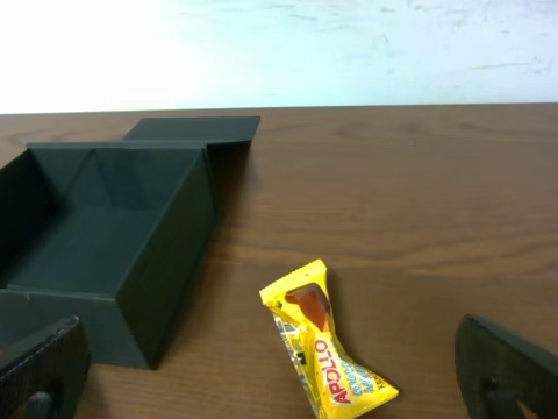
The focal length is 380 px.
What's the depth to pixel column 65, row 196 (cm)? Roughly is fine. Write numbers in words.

Forty centimetres.

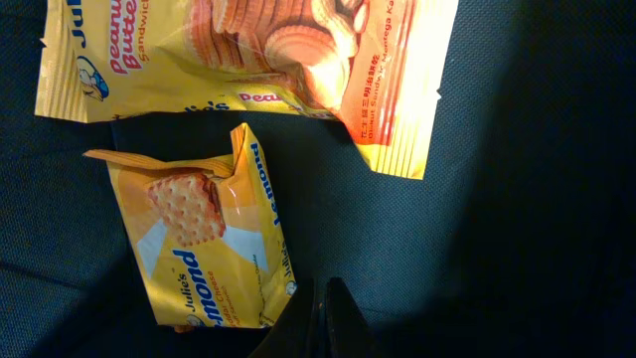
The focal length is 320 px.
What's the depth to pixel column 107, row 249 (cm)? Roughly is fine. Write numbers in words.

Thirteen centimetres.

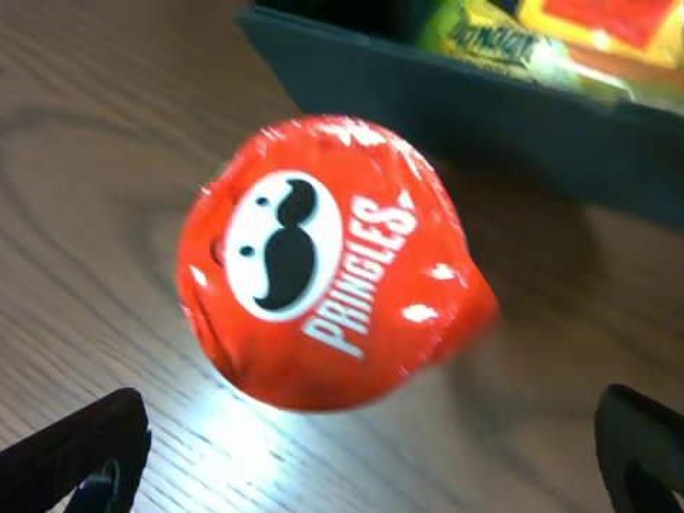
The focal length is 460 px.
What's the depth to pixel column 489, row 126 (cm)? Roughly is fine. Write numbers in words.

Sixteen centimetres.

